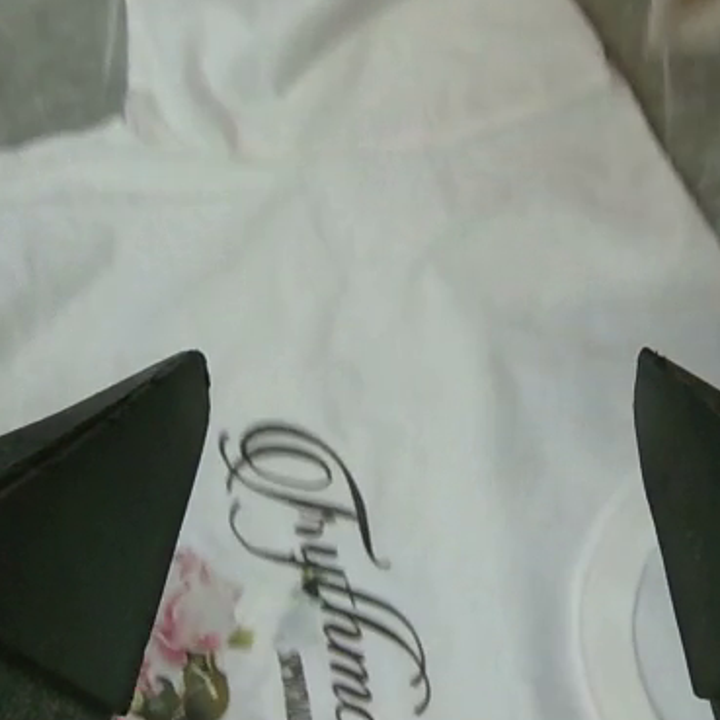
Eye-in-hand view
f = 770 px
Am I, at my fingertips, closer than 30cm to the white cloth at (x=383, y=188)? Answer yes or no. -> Yes
